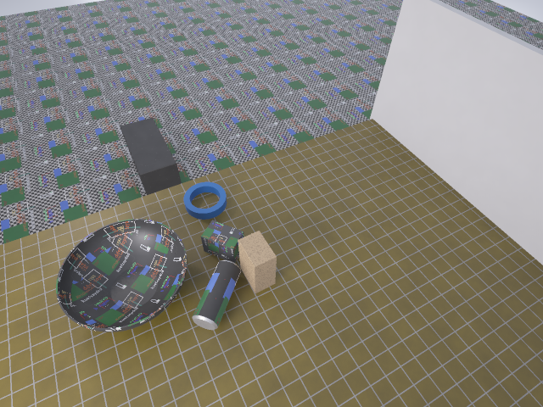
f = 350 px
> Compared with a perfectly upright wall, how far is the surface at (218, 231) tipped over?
90 degrees.
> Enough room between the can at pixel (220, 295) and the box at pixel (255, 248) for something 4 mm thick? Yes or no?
Yes.
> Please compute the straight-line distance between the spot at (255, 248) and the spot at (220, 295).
115 mm.
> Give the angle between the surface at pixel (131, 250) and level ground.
35 degrees.
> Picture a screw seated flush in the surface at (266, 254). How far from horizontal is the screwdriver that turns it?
89 degrees.
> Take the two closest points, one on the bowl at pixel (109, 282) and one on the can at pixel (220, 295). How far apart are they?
44 mm.
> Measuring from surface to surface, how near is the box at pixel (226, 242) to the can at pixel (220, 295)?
22 mm.
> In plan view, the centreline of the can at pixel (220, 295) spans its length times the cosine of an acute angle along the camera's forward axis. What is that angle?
16 degrees.
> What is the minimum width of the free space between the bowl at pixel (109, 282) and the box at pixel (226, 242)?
44 mm.
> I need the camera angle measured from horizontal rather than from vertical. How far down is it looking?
50 degrees.
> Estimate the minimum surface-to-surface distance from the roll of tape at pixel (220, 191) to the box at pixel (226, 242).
52 mm.
